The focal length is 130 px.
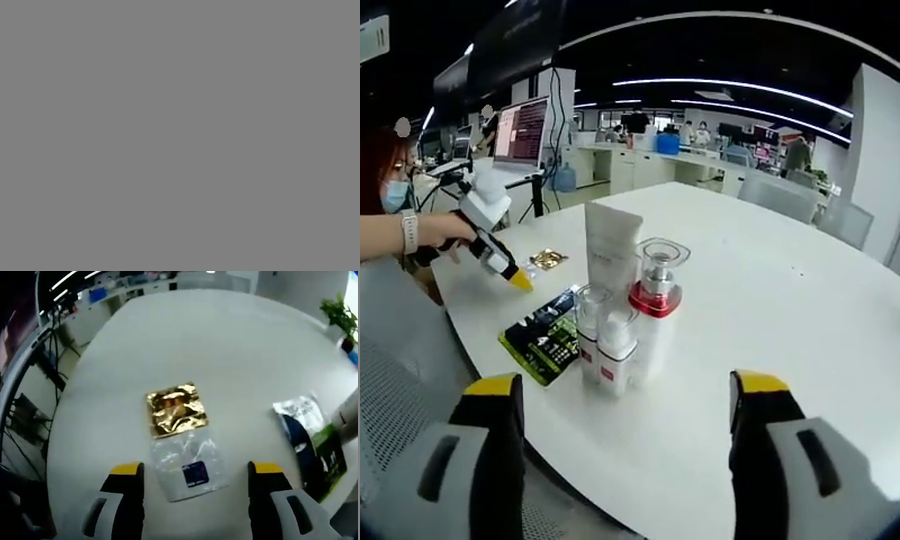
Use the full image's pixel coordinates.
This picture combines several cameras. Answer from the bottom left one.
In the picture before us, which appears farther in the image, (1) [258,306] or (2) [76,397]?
(1) [258,306]

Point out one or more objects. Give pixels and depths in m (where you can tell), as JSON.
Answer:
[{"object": "gold foil sachet", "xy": [176, 410], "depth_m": 0.154}, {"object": "white table", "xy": [228, 346], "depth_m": 0.216}, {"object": "dark blue square", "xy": [196, 474], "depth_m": 0.113}, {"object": "packet", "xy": [312, 440]}]

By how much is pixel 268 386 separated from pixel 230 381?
0.193 ft

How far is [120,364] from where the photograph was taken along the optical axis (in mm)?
215

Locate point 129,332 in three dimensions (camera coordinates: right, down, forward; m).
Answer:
(-0.132, -0.186, 0.290)

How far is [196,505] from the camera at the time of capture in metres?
0.097

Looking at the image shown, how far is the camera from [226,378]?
0.568 ft

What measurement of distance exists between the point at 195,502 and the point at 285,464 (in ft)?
0.344

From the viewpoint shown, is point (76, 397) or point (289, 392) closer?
point (289, 392)

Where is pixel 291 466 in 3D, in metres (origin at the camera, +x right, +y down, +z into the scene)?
(0.124, 0.069, 0.097)

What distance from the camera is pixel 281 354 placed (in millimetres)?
199

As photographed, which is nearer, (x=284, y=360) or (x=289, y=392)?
(x=289, y=392)

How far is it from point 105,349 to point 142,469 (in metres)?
0.281

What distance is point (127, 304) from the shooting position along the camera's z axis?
535 millimetres

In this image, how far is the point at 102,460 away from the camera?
12.7 centimetres

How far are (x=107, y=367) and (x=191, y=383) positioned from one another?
0.536ft

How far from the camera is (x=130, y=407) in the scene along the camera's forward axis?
16.2 cm

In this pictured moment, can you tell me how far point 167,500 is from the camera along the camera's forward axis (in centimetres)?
10.2
